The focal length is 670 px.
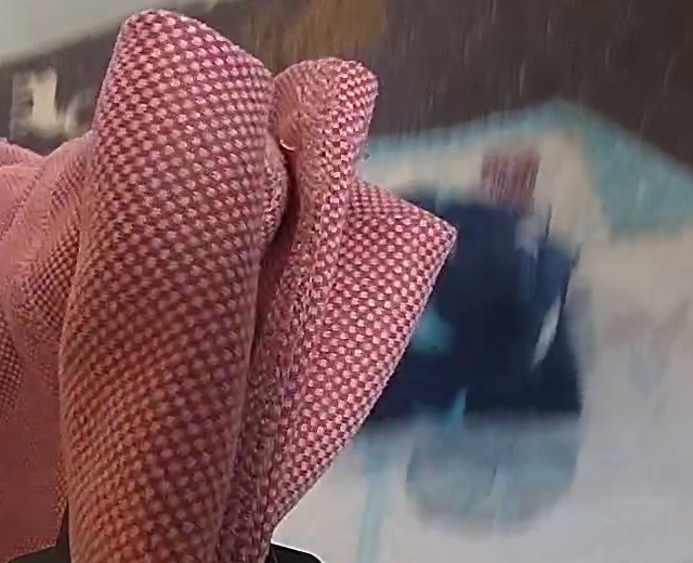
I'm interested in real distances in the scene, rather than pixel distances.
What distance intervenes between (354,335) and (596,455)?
14.27 inches

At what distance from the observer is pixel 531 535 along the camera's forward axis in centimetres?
34.6

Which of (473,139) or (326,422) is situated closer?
(326,422)

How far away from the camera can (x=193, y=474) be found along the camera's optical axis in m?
0.073

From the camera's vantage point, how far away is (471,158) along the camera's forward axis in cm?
93.5

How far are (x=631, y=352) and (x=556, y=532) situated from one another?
21.5 centimetres

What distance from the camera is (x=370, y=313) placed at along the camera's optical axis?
0.095 meters

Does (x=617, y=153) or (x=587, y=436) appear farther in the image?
(x=617, y=153)

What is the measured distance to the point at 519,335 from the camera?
42.9 centimetres

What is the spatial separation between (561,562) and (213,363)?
31.6cm

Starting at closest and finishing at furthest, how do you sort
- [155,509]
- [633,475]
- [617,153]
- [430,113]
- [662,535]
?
1. [155,509]
2. [662,535]
3. [633,475]
4. [617,153]
5. [430,113]

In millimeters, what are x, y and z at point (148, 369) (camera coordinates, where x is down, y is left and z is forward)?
(10, 22, 72)

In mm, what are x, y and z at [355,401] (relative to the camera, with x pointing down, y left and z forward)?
(16, -2, 92)

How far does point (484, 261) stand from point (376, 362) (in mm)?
363

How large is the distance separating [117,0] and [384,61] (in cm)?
65.9

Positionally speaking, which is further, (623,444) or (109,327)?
(623,444)

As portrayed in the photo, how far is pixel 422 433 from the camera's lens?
0.447m

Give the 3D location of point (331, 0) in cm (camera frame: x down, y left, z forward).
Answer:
(-52.0, 0.4, 117.3)

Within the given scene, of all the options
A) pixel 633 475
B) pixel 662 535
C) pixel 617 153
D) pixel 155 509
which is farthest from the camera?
pixel 617 153

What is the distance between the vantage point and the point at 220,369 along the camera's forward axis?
7.5 centimetres

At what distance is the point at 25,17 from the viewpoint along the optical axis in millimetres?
1345

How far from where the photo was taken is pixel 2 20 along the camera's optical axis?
134.8 cm

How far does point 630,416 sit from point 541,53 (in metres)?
0.746
